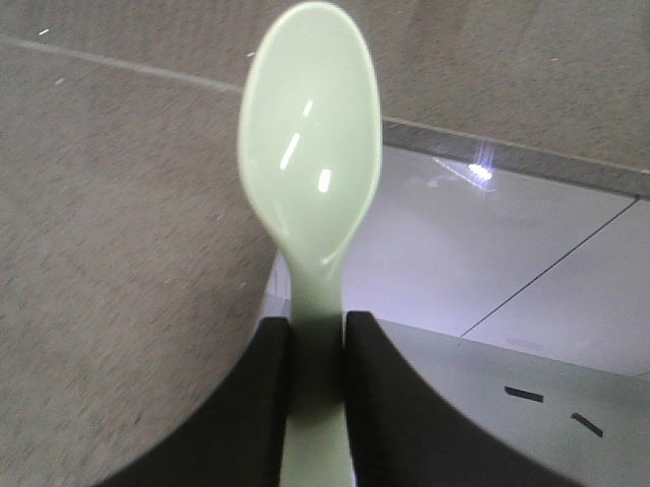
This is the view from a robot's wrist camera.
Guess how far the surface at (522, 387) is from the lens. (Unit: m)
Answer: 1.24 m
Guess how far the surface at (204, 312) is from the lens. (Unit: m)
Answer: 0.45 m
Guess how far the surface at (176, 242) is from the lens. (Unit: m)
Answer: 0.48 m
Guess how far the surface at (19, 225) is from the lens. (Unit: m)
Answer: 0.48 m
